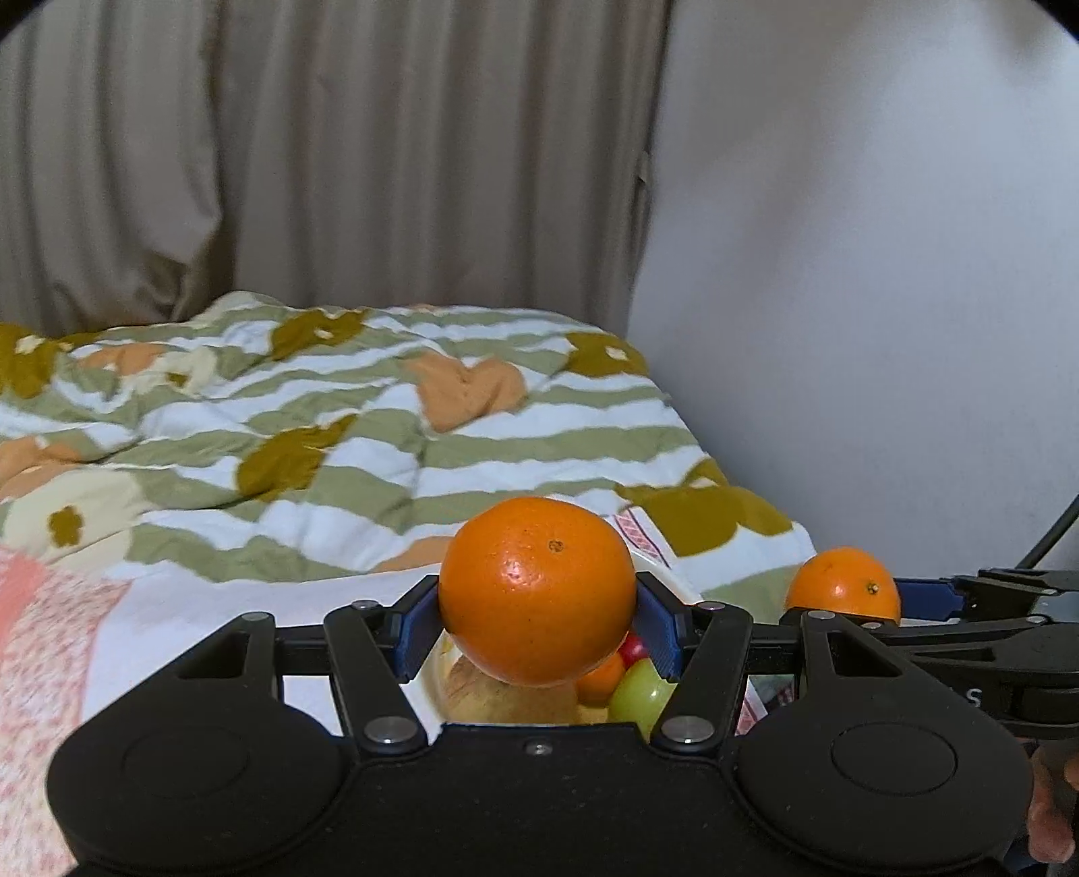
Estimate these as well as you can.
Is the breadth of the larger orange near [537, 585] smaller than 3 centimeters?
Nope.
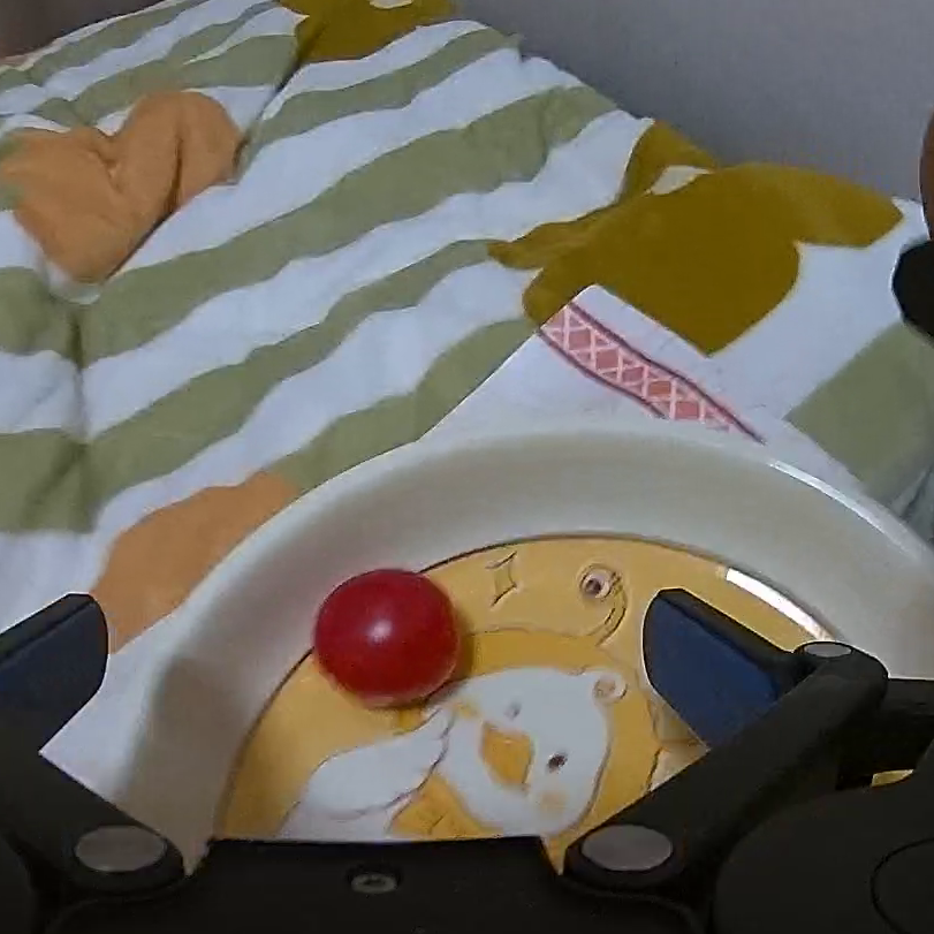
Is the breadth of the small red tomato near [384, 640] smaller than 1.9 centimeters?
Nope.
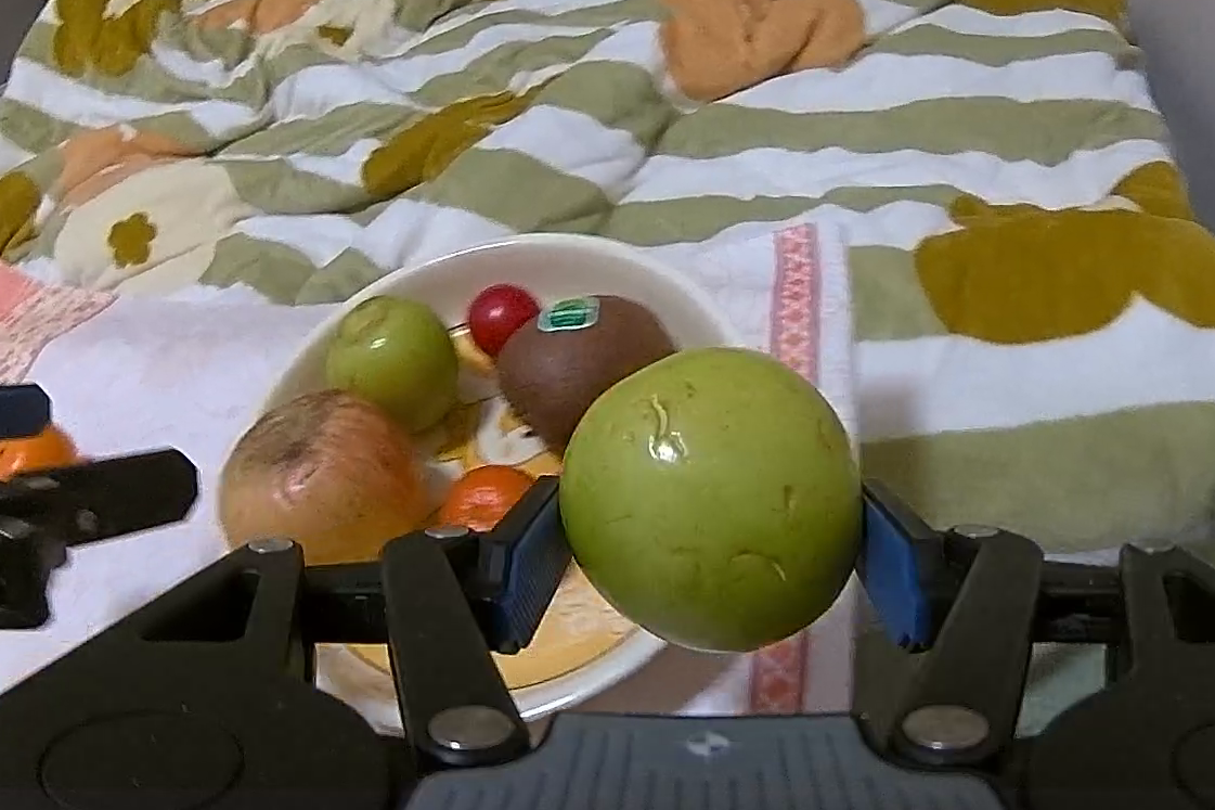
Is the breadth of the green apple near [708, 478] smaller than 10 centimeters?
Yep.
